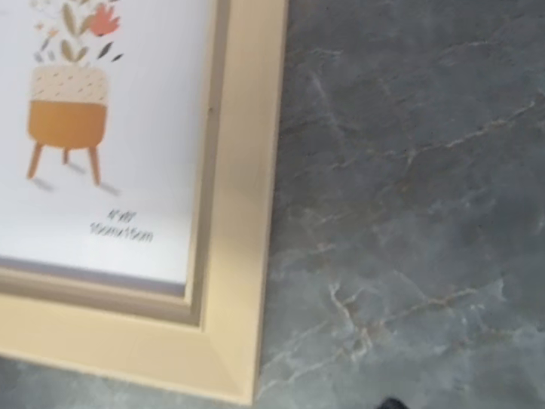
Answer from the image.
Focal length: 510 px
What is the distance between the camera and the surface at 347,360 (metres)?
0.182

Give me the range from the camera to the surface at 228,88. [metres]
0.165

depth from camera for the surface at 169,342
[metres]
0.166

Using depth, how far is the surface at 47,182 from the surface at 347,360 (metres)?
0.119

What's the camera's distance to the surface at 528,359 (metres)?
0.181

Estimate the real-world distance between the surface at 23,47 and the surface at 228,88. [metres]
0.080

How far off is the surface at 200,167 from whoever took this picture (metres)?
0.169

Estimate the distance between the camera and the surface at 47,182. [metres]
0.176

